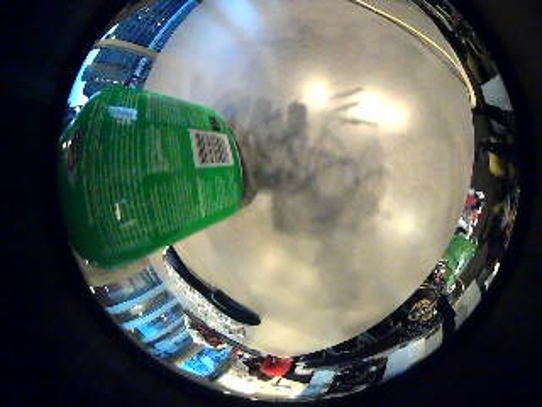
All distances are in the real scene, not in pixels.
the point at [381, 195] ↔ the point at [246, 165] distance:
12.9 centimeters.
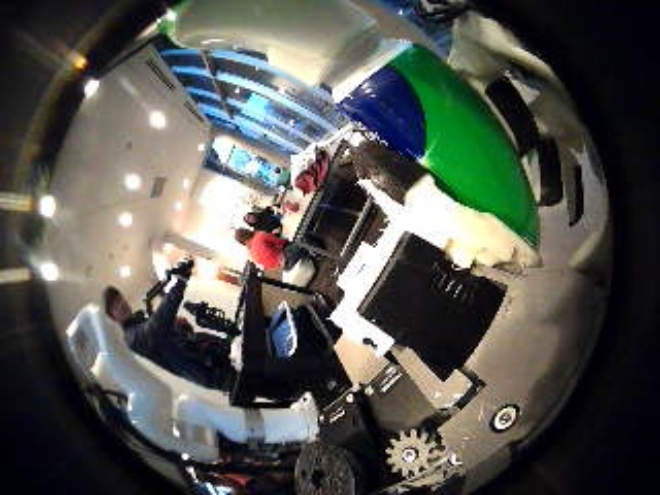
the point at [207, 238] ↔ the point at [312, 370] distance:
611.0 centimeters.
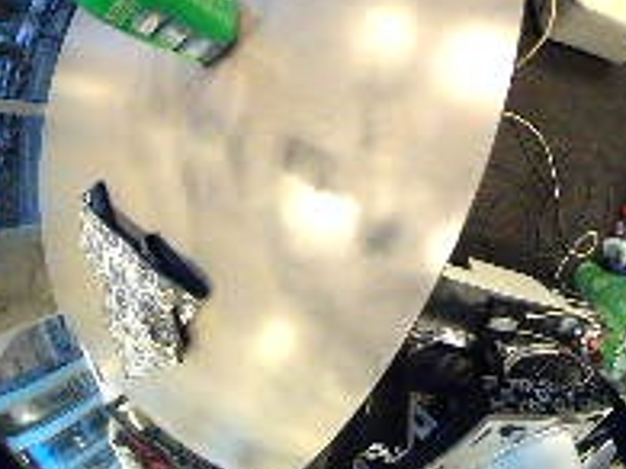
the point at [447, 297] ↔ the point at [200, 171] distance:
56.2 centimeters.
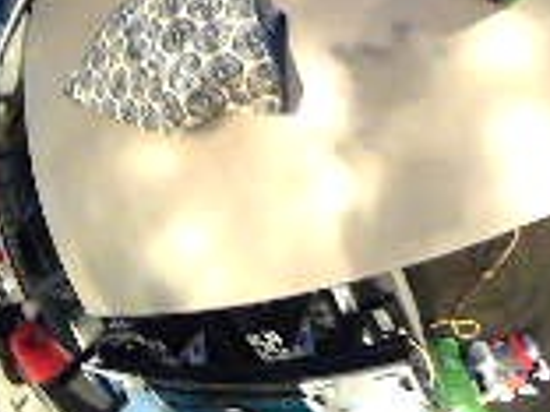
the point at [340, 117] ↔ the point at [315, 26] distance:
9.8 centimeters.
